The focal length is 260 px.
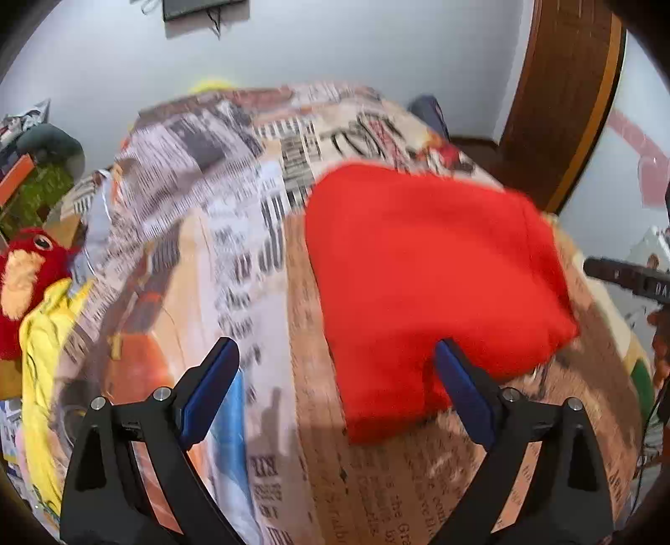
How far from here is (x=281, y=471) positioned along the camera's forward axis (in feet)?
0.449

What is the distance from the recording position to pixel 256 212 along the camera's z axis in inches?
13.10

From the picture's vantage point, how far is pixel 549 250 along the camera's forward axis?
0.195m

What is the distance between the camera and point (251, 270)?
27.7cm

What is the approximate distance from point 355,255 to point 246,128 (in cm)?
46.6

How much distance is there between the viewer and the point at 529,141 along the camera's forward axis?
1.332 m

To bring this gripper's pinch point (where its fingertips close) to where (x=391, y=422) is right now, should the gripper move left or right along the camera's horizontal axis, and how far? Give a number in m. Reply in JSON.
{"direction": "right", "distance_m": 0.031}

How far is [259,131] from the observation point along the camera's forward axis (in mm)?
485

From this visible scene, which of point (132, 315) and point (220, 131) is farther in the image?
point (220, 131)

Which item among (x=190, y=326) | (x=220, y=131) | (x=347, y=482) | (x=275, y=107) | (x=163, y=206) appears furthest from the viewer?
(x=275, y=107)

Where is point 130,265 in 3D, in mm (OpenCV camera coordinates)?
(-336, -8, 323)

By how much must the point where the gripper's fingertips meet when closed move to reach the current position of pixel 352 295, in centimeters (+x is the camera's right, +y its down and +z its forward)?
(1.1, -1.8, 3.3)

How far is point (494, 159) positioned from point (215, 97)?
1.981 m

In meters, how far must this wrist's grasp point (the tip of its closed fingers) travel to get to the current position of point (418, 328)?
0.048

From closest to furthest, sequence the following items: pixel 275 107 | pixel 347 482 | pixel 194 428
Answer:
pixel 194 428 → pixel 347 482 → pixel 275 107

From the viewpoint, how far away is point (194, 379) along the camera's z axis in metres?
0.077

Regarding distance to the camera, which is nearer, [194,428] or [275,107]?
[194,428]

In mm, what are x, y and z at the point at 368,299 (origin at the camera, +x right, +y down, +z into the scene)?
(20, 18, 156)

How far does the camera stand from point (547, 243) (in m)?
0.197

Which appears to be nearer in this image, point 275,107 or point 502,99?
point 275,107

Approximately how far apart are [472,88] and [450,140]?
47.6cm

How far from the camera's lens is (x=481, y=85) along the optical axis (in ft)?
4.206

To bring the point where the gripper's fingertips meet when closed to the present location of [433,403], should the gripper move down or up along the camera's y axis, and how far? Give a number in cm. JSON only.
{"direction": "down", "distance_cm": 4.0}

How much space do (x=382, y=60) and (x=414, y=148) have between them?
3.579 feet

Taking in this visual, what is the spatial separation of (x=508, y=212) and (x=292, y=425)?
0.271 metres

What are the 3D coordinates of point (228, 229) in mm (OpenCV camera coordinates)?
(-149, -56, 331)

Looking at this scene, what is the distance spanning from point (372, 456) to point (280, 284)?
0.556 feet
